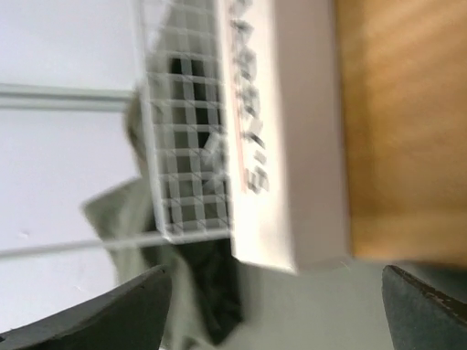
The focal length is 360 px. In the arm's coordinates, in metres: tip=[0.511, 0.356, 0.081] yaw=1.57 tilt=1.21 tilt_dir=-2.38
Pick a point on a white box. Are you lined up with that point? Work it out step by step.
White box: pixel (278, 43)
Where the gripper would land if lowered vertically: (292, 268)
Gap right in the picture ≈ -0.004 m
Gap up in the picture ≈ 0.091 m
Picture right, in the arm's axes = (cos(yaw), sin(yaw)) = (cos(1.57), sin(1.57)) = (0.001, 1.000)
Picture up, in the arm's axes = (-sin(yaw), cos(yaw)) = (-1.000, 0.001)
Move = gap right × picture right + gap up × picture up = -0.004 × (0.001, 1.000) + 0.091 × (-1.000, 0.001) = (-0.091, -0.004) m
Target = tip + move = (0.511, 0.356) + (-0.091, -0.004) = (0.420, 0.352) m
Length of the move = √((-0.091)² + (-0.004)²) = 0.091 m
Lined up (within 0.02 m)? 0.091 ≥ 0.02, so no
